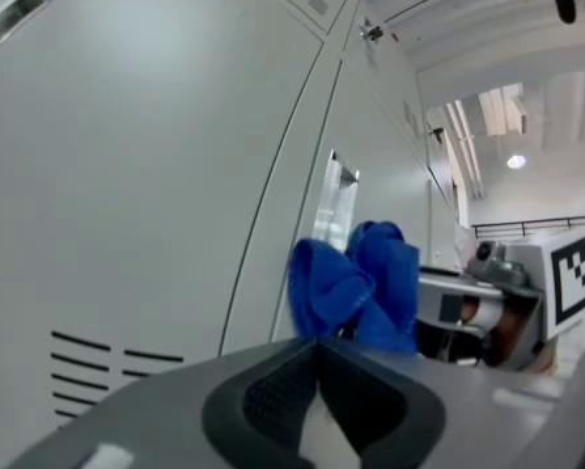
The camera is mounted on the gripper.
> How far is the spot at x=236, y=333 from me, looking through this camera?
roughly 10.4 cm
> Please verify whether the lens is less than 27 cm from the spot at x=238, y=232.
yes
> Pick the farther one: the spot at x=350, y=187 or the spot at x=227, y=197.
the spot at x=350, y=187
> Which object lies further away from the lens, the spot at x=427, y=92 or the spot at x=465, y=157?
the spot at x=465, y=157
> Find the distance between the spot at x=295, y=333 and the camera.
roughly 12.7 cm
